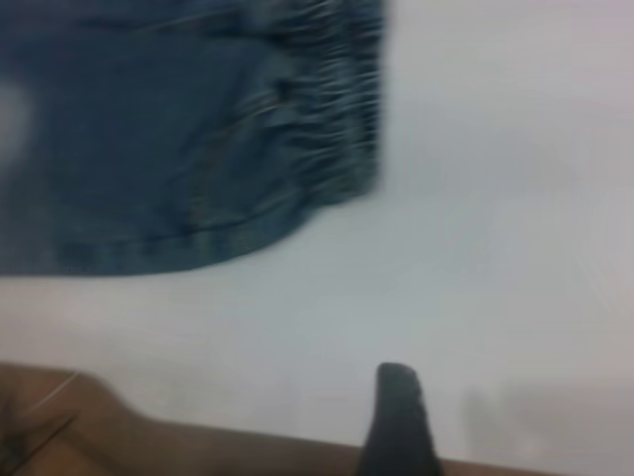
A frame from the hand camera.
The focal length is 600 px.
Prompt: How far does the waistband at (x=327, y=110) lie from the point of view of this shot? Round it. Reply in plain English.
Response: Estimated at 16 inches.

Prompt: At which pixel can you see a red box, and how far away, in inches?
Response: I can't find the red box in this picture.

